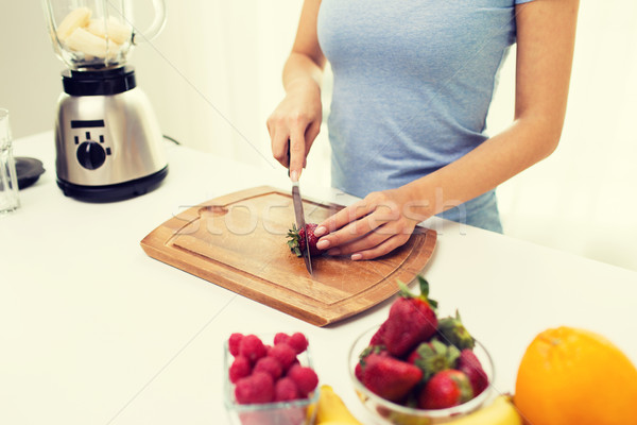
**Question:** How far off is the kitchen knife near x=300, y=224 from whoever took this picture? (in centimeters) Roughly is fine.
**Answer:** That's 83 cm.

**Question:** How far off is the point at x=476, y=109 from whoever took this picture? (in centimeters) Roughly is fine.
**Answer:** That's 95 cm.

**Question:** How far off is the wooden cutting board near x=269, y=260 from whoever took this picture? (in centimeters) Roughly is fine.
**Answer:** That's 79 cm.

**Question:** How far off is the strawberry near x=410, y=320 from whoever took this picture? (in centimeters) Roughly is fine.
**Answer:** That's 54 cm.

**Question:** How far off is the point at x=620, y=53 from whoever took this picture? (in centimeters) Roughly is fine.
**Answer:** That's 122 cm.

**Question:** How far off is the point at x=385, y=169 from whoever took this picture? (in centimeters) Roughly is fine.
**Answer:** That's 98 cm.

